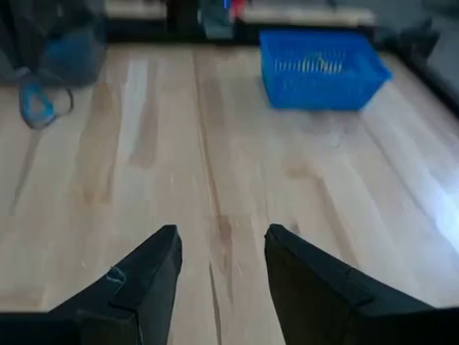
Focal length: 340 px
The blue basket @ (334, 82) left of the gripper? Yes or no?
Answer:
no
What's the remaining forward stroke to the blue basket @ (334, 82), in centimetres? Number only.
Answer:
33.3
